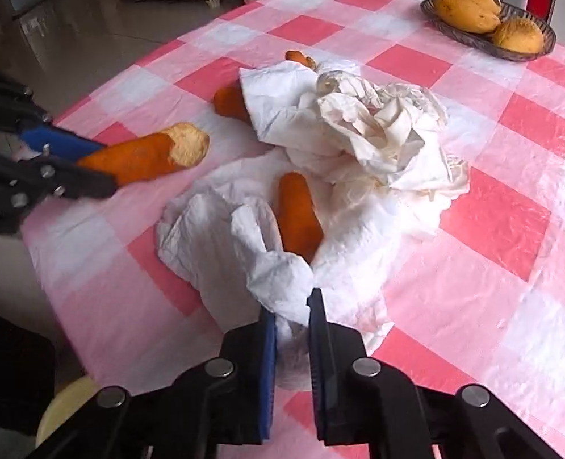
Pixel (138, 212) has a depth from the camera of 6.8 in.
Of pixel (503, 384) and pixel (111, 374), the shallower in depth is pixel (503, 384).
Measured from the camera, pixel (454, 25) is 9.9 in away.
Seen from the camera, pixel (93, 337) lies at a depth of 5.3 in.
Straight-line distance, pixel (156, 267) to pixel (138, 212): 1.5 in.
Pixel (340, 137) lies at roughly 5.5 in from the camera.
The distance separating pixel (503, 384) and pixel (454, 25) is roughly 11.6 in.
